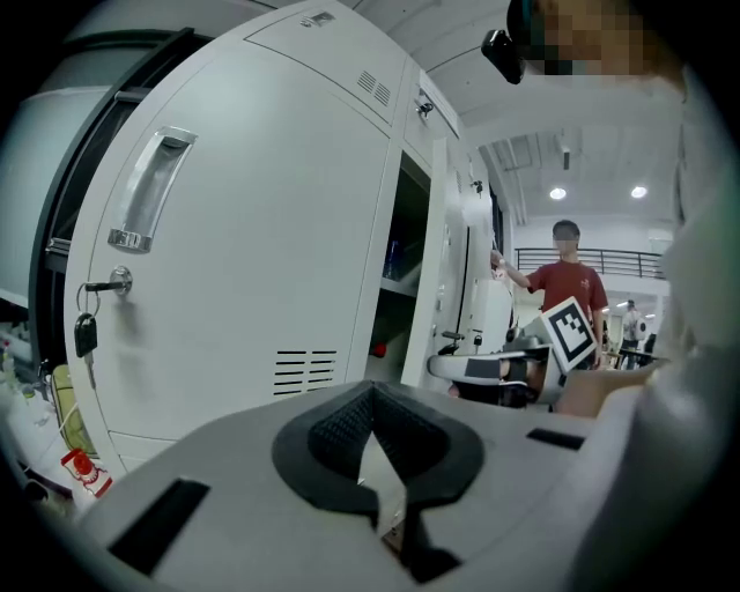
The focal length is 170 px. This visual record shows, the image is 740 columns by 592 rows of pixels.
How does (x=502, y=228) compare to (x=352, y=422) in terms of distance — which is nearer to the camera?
(x=352, y=422)

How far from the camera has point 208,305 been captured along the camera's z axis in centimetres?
10.9

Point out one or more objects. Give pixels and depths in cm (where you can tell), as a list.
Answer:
- red shirt (567, 283)
- handle (152, 191)
- closed locker door (244, 256): 12.5 cm

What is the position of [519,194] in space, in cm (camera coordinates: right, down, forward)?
(525.3, -355.0, 452.0)

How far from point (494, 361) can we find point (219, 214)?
287 millimetres

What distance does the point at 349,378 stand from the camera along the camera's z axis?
0.21m

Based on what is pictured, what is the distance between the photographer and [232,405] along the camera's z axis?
121 mm

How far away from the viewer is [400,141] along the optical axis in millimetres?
237

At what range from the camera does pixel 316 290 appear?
0.17 m

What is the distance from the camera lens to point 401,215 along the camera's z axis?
48.4 cm

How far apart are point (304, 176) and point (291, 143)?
0.04 meters

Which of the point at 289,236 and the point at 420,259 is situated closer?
the point at 289,236

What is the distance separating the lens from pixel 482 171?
1.960 ft

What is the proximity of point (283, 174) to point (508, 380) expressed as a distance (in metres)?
0.31

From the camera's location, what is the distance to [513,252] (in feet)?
17.54

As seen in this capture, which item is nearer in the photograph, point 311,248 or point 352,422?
point 352,422

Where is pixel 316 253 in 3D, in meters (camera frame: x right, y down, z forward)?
(-0.054, -0.042, 0.168)

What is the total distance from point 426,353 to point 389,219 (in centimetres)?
18.1
